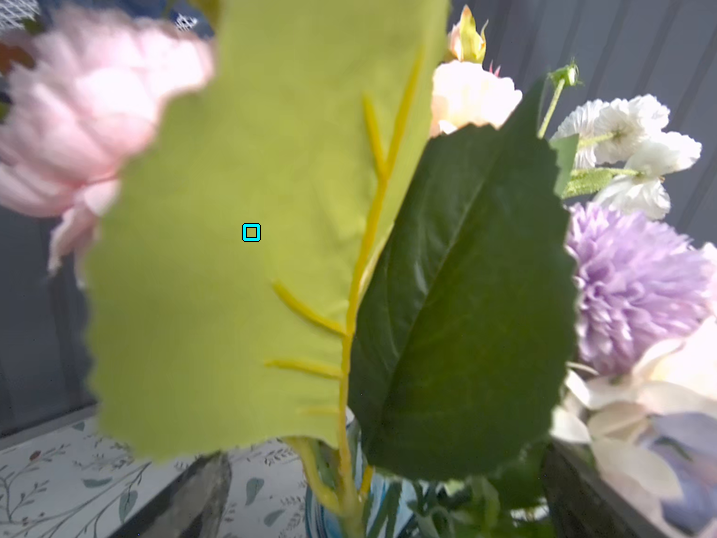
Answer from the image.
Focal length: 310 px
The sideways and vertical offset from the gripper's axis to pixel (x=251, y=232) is 1.0 inches to the left and 2.7 inches up.
